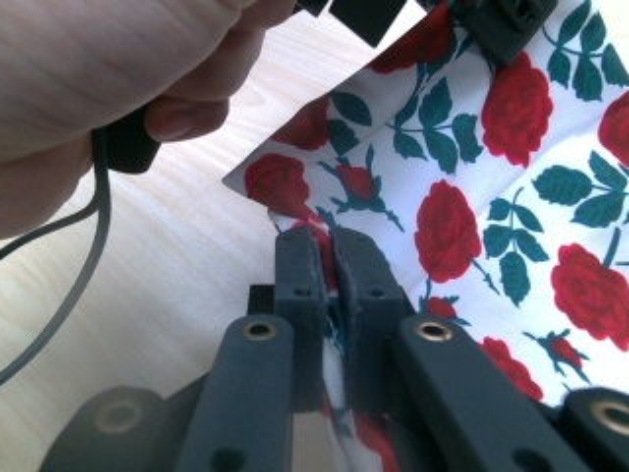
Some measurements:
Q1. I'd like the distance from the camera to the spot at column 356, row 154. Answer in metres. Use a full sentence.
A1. In camera coordinates, the spot at column 356, row 154 has a depth of 0.139 metres.

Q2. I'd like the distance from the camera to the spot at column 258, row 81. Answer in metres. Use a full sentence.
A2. In camera coordinates, the spot at column 258, row 81 has a depth of 0.306 metres.

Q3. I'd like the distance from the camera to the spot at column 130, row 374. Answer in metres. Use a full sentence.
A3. In camera coordinates, the spot at column 130, row 374 has a depth of 0.165 metres.

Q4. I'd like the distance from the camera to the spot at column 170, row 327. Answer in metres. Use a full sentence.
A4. In camera coordinates, the spot at column 170, row 327 has a depth of 0.179 metres.

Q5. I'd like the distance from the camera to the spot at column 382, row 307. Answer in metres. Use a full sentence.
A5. In camera coordinates, the spot at column 382, row 307 has a depth of 0.078 metres.

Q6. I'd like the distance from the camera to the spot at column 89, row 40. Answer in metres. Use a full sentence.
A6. In camera coordinates, the spot at column 89, row 40 has a depth of 0.066 metres.

